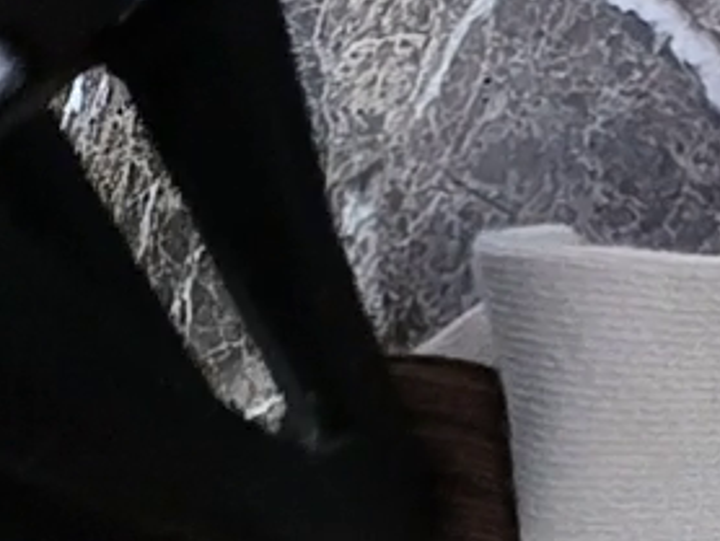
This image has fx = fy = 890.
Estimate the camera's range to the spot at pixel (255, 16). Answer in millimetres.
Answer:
81 mm.
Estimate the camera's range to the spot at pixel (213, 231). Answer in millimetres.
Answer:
88 mm.
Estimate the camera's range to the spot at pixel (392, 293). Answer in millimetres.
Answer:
137 mm.
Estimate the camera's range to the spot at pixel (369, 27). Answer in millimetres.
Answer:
170 mm.
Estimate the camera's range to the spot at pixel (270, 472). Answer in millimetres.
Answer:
77 mm.
